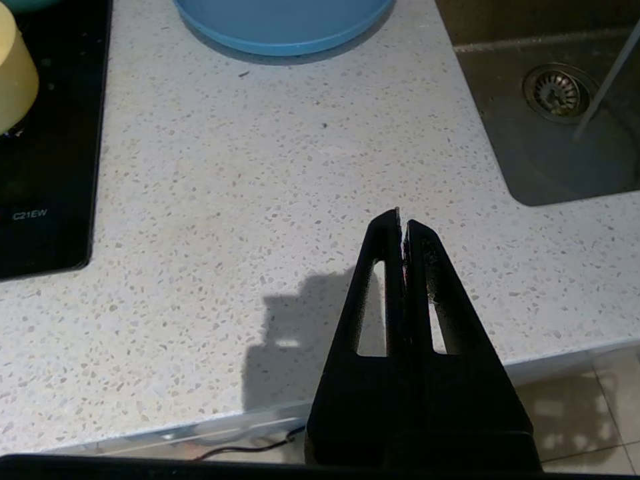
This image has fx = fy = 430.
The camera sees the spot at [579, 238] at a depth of 28.3 centimetres.
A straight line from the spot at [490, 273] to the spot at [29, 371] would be 28.9 centimetres long.
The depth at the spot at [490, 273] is 27.6 centimetres.
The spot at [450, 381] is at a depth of 7.7 centimetres.
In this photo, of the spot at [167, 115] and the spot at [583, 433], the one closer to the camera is the spot at [167, 115].
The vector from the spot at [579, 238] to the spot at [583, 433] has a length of 94.3 centimetres.
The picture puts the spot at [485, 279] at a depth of 27.5 centimetres.
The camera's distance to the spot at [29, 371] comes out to 26.9 centimetres.
